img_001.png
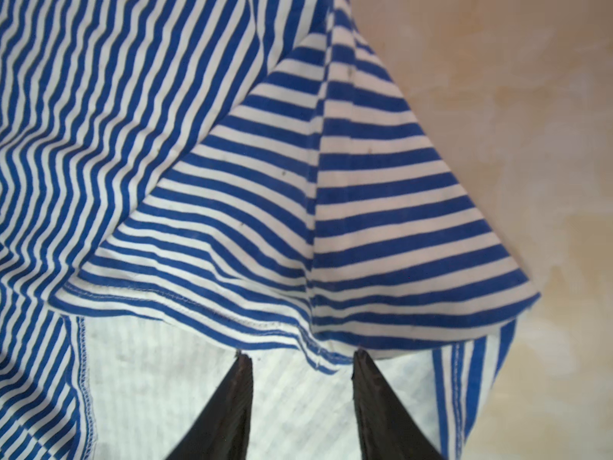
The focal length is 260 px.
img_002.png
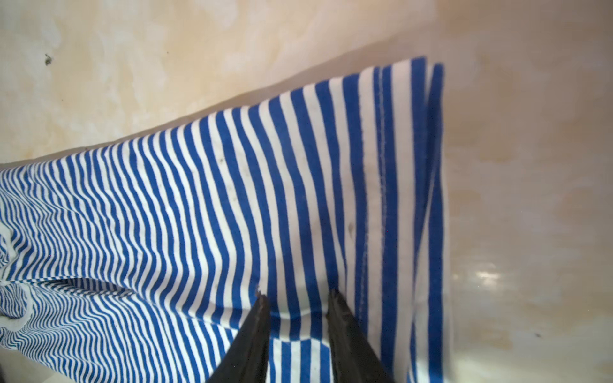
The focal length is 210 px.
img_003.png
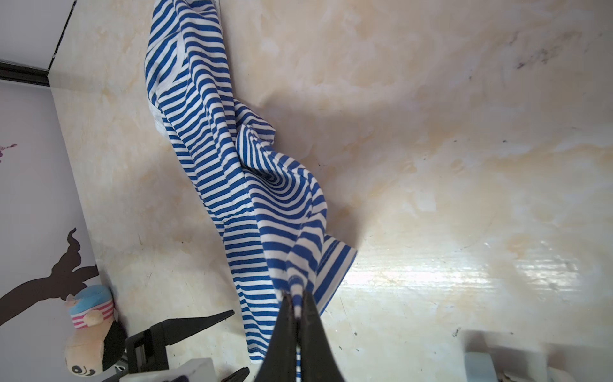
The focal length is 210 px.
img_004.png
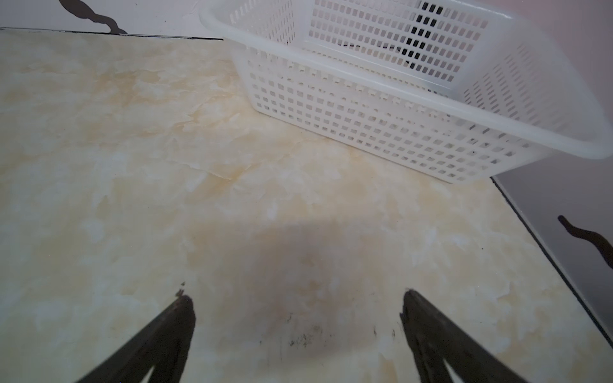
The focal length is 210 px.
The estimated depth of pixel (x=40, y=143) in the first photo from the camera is 150 millimeters.
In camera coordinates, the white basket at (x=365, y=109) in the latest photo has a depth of 207 millimeters.
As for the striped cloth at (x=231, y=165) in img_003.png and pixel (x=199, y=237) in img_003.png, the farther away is pixel (x=199, y=237) in img_003.png.
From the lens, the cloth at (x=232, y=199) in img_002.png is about 101 millimeters away.
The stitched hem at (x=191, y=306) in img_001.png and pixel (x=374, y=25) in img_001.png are 150 millimeters apart.
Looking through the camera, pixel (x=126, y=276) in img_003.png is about 480 millimeters away.
